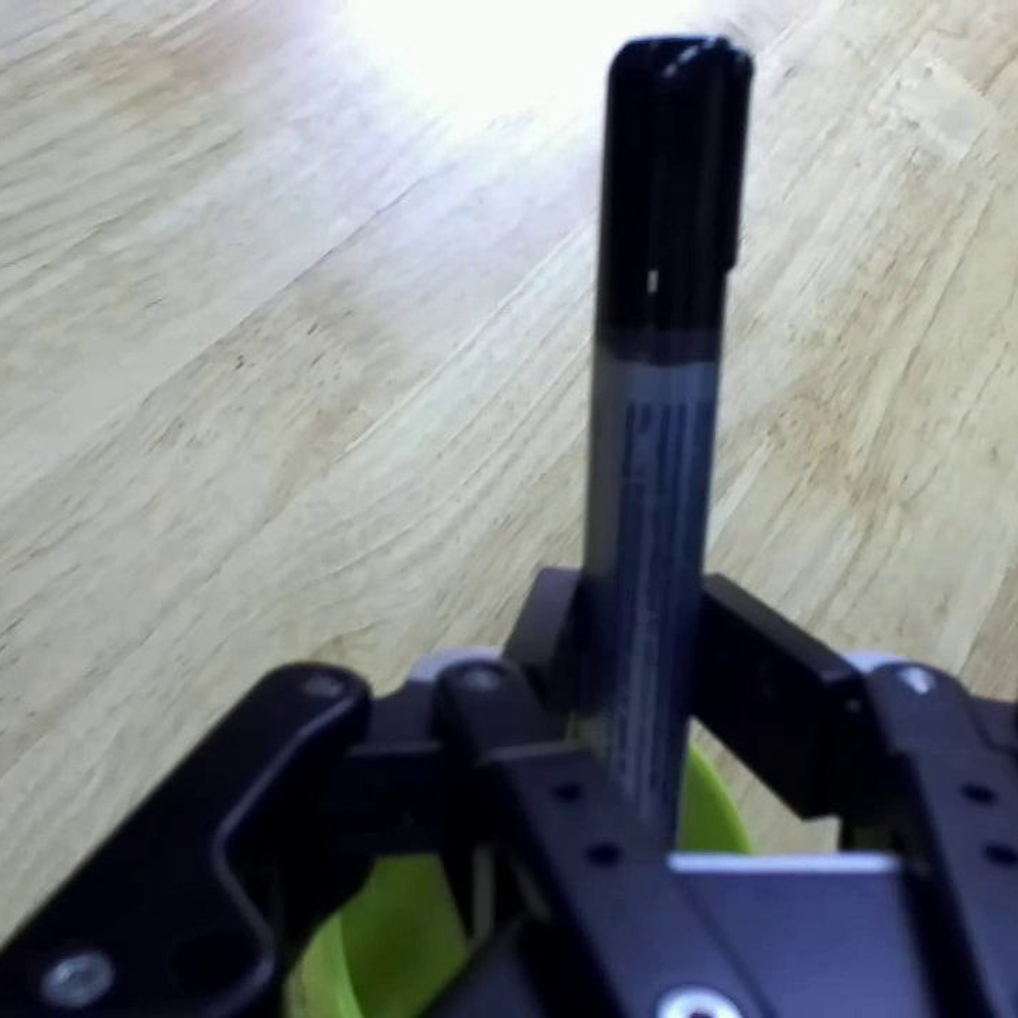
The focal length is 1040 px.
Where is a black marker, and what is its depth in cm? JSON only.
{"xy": [653, 454], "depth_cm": 14.5}
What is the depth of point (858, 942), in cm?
8.6
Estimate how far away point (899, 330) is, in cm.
41.7
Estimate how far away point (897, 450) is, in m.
0.390
